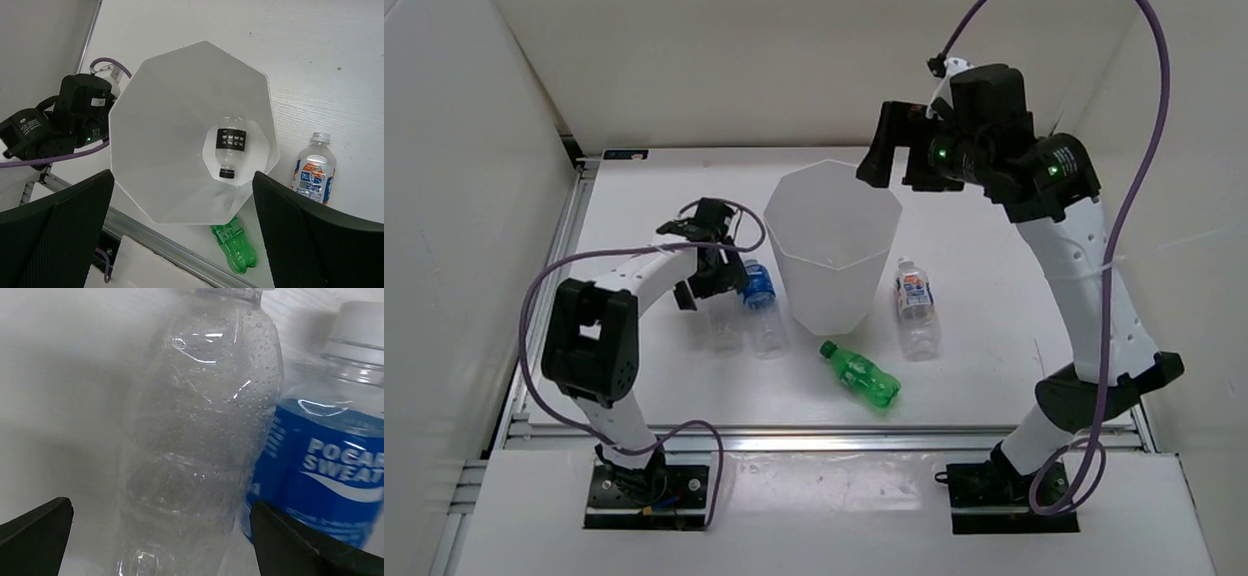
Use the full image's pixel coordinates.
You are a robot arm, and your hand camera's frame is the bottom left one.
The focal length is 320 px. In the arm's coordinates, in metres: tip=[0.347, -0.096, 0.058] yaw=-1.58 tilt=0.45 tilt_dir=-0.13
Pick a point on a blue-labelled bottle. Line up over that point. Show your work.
Blue-labelled bottle: at (333, 476)
Where the gripper would land: (158, 476)
Offset right in the picture ≈ 0.070 m
Offset up in the picture ≈ 0.022 m
Picture right, in the arm's axes = (cos(yaw), sin(yaw)) = (cos(-1.58), sin(-1.58)) = (-0.009, -1.000)
Picture up, in the arm's axes = (-sin(yaw), cos(yaw)) = (1.000, -0.009)
Move = offset right × picture right + offset up × picture up = 0.070 × (-0.009, -1.000) + 0.022 × (1.000, -0.009) = (0.021, -0.070) m
New position = tip + move = (0.347, -0.096) + (0.021, -0.070) = (0.368, -0.166) m
Length of the move = √(0.021² + (-0.070)²) = 0.073 m
Lined up already (within 0.02 m)? 0.073 ≥ 0.02, so no
